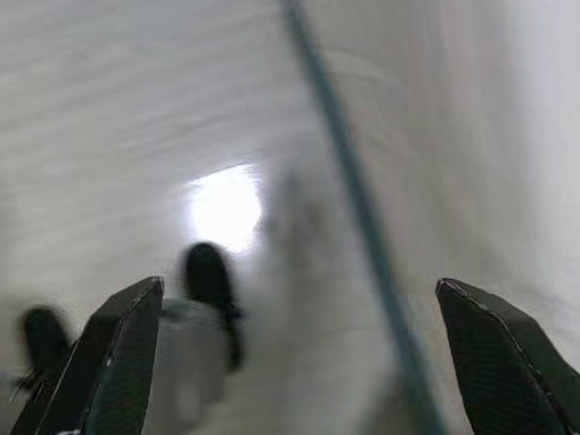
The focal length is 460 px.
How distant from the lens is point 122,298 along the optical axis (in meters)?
0.09

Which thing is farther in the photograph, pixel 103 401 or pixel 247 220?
pixel 247 220

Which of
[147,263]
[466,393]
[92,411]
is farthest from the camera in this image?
[147,263]

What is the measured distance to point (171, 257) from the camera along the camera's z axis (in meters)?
0.65

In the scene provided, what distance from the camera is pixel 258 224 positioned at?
66.0cm

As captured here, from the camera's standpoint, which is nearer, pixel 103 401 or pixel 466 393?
pixel 103 401

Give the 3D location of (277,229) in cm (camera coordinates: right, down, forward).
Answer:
(-1.9, 1.8, 66.2)

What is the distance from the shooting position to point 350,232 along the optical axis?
65.8 centimetres

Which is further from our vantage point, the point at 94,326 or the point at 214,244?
the point at 214,244

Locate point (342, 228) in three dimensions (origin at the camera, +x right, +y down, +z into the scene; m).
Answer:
(0.073, 0.016, 0.658)

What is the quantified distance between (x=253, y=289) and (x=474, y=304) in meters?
0.57

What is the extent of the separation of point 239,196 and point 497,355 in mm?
588

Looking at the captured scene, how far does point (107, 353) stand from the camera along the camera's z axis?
2.97 inches

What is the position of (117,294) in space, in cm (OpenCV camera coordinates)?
(-3.8, 1.7, 9.8)

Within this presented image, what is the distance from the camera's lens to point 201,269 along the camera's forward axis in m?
0.63

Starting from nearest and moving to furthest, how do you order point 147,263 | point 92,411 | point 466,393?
point 92,411 → point 466,393 → point 147,263

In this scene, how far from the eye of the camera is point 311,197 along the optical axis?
0.66 metres

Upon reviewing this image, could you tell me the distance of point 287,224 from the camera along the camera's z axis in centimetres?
66.1

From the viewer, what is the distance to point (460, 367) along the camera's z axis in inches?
3.99

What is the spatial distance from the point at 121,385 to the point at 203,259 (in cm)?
56.8

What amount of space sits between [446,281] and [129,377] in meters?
0.07

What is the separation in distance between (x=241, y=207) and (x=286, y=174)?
81 millimetres

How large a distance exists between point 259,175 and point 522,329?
1.952 feet
